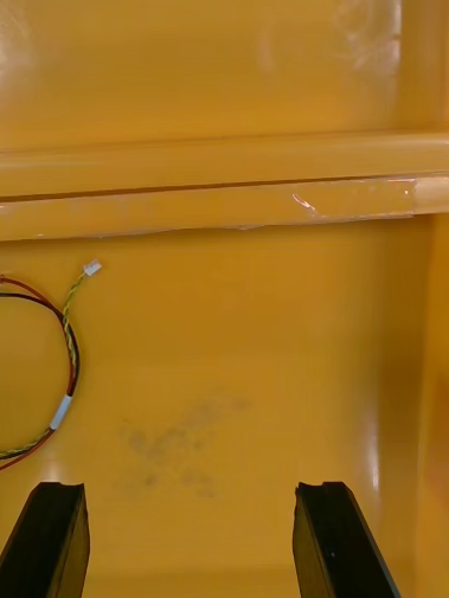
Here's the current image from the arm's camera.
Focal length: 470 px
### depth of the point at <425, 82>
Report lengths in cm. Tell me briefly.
The point at <425, 82> sits 23.4 centimetres from the camera.

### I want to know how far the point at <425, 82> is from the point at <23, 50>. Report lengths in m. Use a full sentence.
The actual distance between the point at <425, 82> and the point at <23, 50> is close to 0.201 metres.

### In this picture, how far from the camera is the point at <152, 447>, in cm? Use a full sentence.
The camera sees the point at <152, 447> at a depth of 28.1 centimetres.

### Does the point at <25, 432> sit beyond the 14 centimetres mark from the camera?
Yes

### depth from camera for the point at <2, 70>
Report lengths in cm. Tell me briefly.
The point at <2, 70> sits 21.6 centimetres from the camera.

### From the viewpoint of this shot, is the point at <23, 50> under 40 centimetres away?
Yes

